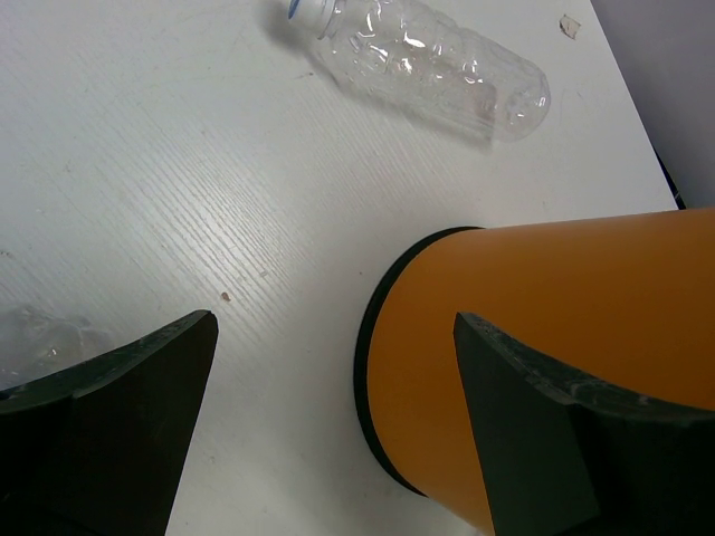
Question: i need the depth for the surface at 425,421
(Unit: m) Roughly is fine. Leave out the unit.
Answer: 0.26

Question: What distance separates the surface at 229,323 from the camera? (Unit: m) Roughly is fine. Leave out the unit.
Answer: 0.29

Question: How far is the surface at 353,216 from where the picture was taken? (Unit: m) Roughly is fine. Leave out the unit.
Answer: 0.33

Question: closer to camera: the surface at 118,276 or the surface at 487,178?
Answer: surface at 118,276

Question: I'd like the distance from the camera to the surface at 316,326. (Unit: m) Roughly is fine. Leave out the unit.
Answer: 0.31

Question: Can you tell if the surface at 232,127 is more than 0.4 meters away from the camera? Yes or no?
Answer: No.

